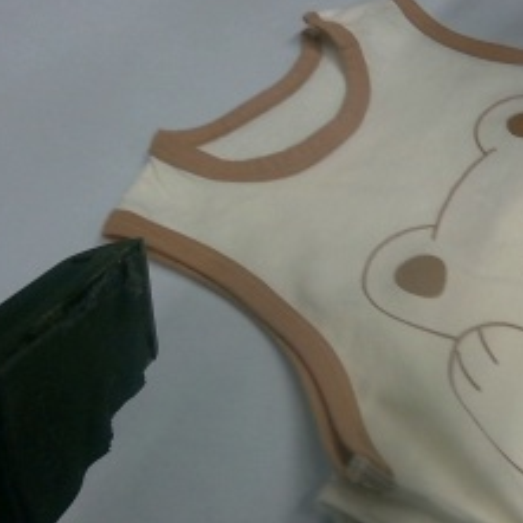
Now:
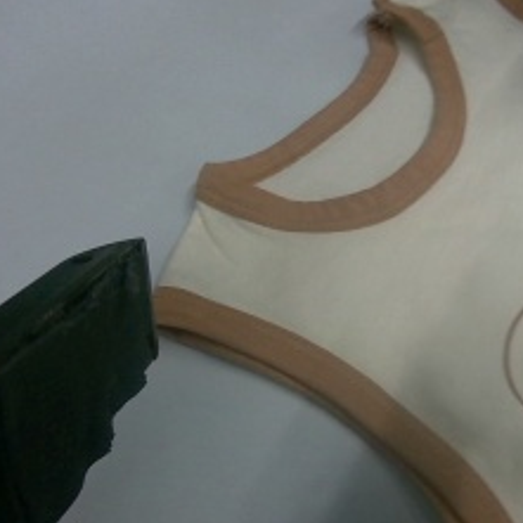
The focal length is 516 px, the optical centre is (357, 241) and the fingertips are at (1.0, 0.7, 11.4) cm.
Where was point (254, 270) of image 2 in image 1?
[187, 204]
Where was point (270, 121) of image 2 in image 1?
[214, 104]
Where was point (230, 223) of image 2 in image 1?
[174, 172]
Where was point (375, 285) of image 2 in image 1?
[276, 219]
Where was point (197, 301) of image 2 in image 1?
[143, 222]
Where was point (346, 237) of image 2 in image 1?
[259, 186]
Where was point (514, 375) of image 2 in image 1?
[368, 280]
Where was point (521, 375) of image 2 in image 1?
[373, 280]
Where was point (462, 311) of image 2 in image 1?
[339, 238]
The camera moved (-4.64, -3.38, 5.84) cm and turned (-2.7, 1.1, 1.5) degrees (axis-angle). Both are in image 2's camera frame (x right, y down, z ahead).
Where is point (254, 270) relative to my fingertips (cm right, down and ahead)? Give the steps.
Match in image 1: (187, 204)
Lens distortion: small
Corrected for the turn = (187, 204) rotated by (2.7, -1.1, -1.5) degrees = (174, 184)
Shift in y = 184 - 270 = -86 px
Pixels from centre = 184 - 241 = -57 px
Depth = (focal length × move down - pixels from centre × move ahead) / shift = (516 × (-3.38) - (-57) × 5.84) / (-86) = (-1744.08 - (-332.88)) / (-86) = -1411.2 / (-86) = 16.4 cm
Right of the camera = (x - centre x) × depth / focal length = (254 - 357) × 16.4 / 516 = -3.3 cm
Down from the camera = (y - centre y) × depth / focal length = (270 - 241) × 16.4 / 516 = 0.9 cm
Offset = (right, down, depth) - fingertips = (-3.3, 0.9, 16.4) - (1.0, 0.7, 11.4) = (-4.3, 0.2, 5.0) cm
Would the fingertips close on that exact spot? no
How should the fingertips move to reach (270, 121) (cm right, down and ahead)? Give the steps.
Match in image 1: (214, 104)
Lens distortion: small
Corrected for the turn = (214, 104) rotated by (2.7, -1.1, -1.5) degrees = (197, 81)
Shift in x = 197 - 270 = -73 px
Pixels from centre = 197 - 357 = -160 px
Depth = (focal length × move right - pixels from centre × move ahead) / shift = (516 × (-4.64) - (-160) × 5.84) / (-73) = (-2394.24 - (-934.4)) / (-73) = -1459.84 / (-73) = 20.0 cm
Right of the camera = (x - centre x) × depth / focal length = (270 - 357) × 20.0 / 516 = -3.4 cm
Down from the camera = (y - centre y) × depth / focal length = (121 - 241) × 20.0 / 516 = -4.7 cm
Offset = (right, down, depth) - fingertips = (-3.4, -4.7, 20.0) - (1.0, 0.7, 11.4) = (-4.4, -5.4, 8.6) cm
Would the fingertips close on that exact spot? no
